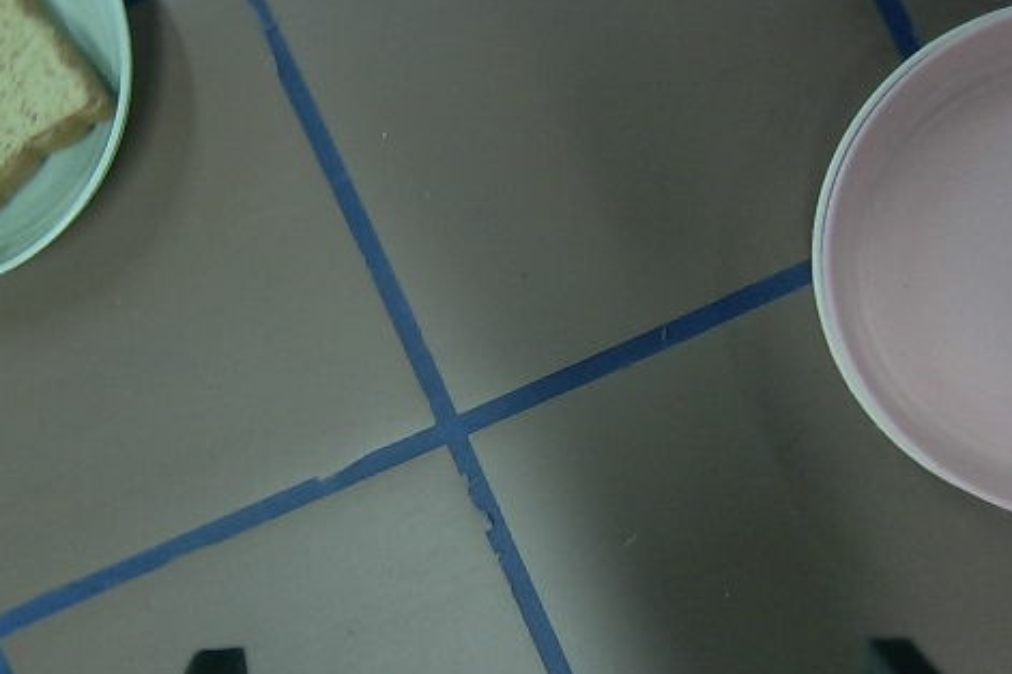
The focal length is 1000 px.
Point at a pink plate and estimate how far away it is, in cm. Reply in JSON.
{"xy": [982, 239], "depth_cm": 40.4}
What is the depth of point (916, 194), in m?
0.404
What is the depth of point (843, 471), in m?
0.416
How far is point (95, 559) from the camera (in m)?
0.455
